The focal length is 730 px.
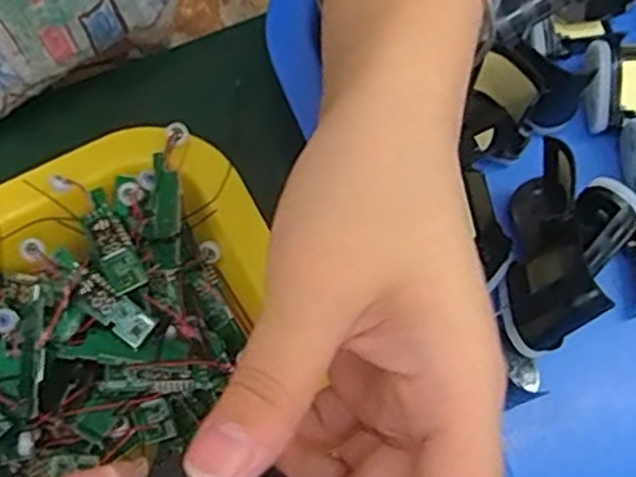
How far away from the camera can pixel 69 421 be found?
24.2cm

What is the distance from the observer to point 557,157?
0.877 ft

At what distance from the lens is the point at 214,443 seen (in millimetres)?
147

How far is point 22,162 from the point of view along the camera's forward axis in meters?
0.307

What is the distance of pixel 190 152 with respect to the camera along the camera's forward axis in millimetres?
269

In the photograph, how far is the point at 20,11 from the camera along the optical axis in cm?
25.3

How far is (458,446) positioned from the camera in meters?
0.149

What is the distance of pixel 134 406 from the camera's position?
25.2 centimetres

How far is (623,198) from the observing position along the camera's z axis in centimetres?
25.9
